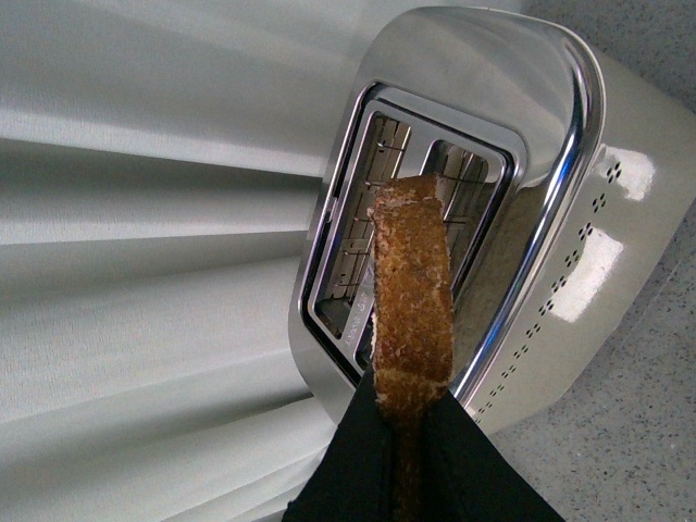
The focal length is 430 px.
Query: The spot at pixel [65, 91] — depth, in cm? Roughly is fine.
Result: 23 cm
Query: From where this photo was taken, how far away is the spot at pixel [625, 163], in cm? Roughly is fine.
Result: 18 cm
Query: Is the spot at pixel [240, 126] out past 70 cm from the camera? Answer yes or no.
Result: No
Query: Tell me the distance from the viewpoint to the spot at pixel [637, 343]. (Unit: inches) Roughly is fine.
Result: 12 in
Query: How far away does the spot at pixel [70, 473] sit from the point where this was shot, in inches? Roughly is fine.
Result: 14 in
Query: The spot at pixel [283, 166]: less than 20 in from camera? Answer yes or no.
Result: Yes
